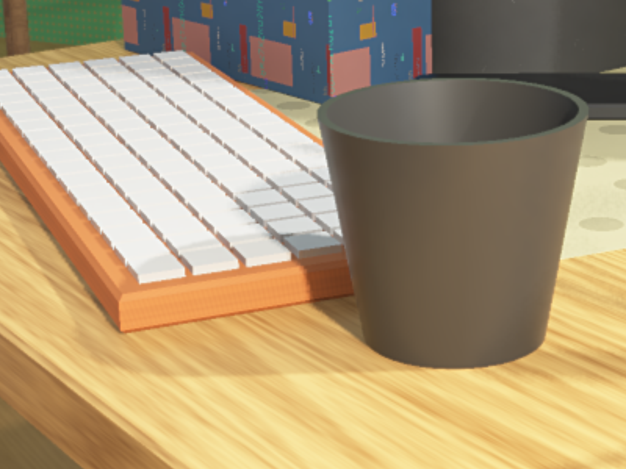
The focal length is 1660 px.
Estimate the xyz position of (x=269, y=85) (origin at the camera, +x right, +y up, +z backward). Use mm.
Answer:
(-23, 79, -870)

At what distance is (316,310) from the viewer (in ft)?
1.863

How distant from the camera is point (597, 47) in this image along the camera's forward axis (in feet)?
2.888

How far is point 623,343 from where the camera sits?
53.0cm

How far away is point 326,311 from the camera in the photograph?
566mm

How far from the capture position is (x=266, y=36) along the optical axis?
2.829 ft

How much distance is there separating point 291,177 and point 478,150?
0.621 ft

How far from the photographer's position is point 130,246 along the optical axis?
58.7 centimetres

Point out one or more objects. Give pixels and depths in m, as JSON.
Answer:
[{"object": "cup", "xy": [453, 213], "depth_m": 0.489}, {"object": "keyboard", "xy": [168, 185], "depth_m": 0.661}]

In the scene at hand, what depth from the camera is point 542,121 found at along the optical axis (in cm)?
54.2

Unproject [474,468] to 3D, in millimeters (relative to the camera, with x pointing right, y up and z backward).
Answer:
(44, -64, -451)

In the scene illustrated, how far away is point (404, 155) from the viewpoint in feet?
1.588
